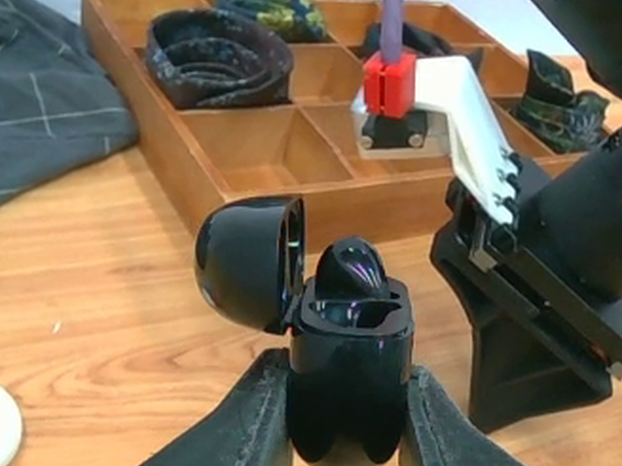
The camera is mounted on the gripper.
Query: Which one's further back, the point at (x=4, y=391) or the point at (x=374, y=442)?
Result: the point at (x=4, y=391)
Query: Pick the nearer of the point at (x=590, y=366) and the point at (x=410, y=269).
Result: the point at (x=590, y=366)
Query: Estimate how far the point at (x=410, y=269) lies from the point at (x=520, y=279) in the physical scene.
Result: 170 millimeters
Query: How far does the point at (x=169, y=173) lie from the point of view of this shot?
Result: 453 millimeters
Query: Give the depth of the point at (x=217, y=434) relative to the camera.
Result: 102 millimeters
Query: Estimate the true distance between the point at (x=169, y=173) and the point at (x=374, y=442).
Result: 355 millimeters
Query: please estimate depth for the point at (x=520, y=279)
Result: 288 millimeters
